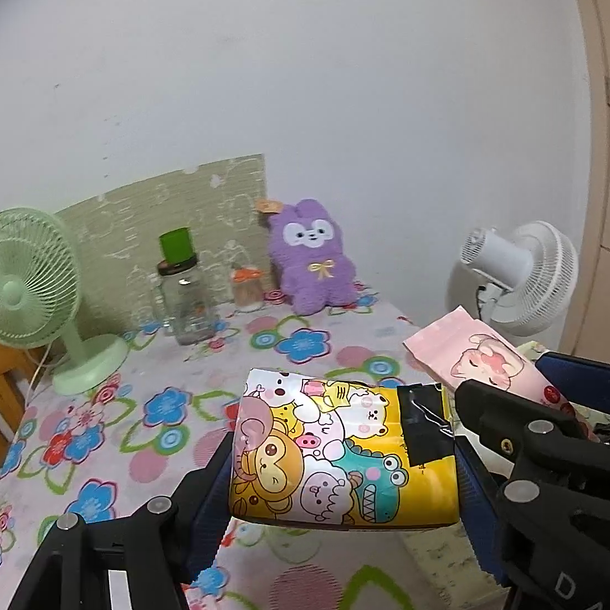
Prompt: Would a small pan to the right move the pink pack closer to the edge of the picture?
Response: No.

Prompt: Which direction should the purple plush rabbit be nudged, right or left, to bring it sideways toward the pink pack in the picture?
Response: Right.

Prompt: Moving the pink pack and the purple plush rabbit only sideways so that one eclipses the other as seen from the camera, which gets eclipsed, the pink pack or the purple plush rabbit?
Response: The purple plush rabbit.

